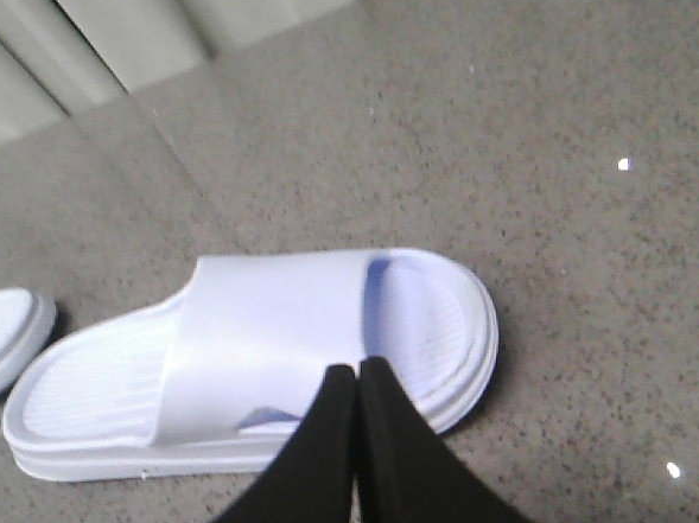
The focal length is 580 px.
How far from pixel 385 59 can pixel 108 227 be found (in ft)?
0.792

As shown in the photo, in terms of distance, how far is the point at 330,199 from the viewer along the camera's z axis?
1.158ft

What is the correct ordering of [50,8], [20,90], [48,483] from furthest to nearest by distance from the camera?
[20,90]
[50,8]
[48,483]

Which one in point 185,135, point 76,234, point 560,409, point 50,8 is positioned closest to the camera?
point 560,409

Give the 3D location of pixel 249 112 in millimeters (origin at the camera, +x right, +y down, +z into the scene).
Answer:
(-81, -121, 470)

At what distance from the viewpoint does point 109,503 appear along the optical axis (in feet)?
0.877

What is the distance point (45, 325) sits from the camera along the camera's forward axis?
1.158 ft

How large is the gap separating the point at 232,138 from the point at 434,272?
0.258 metres

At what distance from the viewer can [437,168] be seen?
333 millimetres

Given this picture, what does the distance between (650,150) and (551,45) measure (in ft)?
0.405

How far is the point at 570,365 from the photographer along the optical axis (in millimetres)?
224

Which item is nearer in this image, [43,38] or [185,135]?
[185,135]

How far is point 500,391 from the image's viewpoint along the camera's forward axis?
9.03 inches

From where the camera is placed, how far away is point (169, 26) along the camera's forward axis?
1.828 ft

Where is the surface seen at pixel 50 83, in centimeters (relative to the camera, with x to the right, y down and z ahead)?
(-30.9, -18.4, 60.6)

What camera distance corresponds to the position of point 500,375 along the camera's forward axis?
234 mm

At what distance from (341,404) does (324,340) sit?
13.0cm

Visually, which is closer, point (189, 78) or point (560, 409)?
point (560, 409)

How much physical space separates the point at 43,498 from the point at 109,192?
0.252 meters

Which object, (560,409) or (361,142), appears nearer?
(560,409)

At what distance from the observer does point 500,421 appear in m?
0.221

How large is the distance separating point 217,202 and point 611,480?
0.294 m

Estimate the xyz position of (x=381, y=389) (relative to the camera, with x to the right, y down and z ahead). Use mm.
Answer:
(5, 22, 99)
